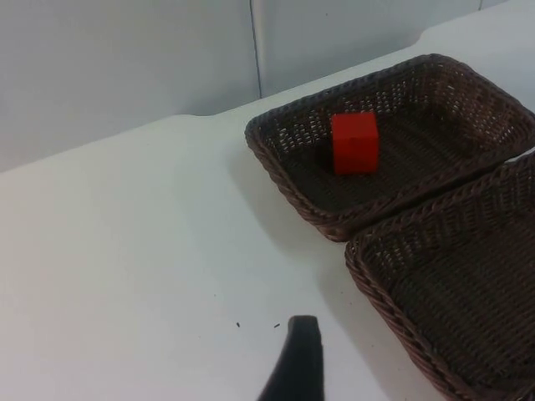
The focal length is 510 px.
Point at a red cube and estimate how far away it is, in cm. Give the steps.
Position in the image: (355, 142)
Edge pixels: (354, 113), (357, 173)
Size in the image = sqrt((357 - 354)^2 + (173 - 113)^2) = 60 px
True size ≈ 6.8 cm
Depth = focal length * true size / size in the image = 510 * 6.8 / 60 = 57.8 cm
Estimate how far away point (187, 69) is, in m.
0.68
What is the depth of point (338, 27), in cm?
74.7
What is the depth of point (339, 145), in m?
0.56
